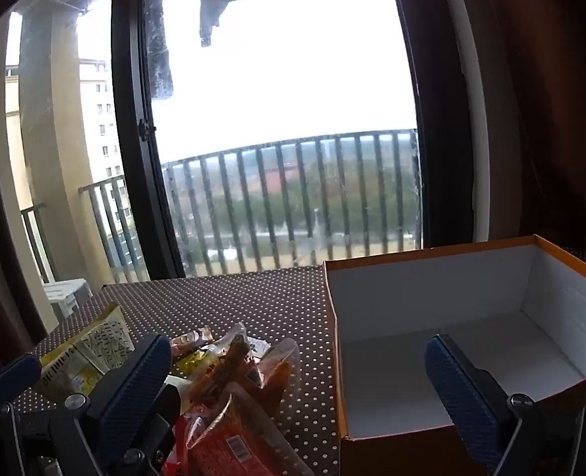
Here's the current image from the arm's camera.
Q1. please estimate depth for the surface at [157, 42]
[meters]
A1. 0.677 m

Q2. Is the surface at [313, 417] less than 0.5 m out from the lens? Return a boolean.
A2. true

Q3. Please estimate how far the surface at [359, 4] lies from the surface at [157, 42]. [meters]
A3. 0.551 m

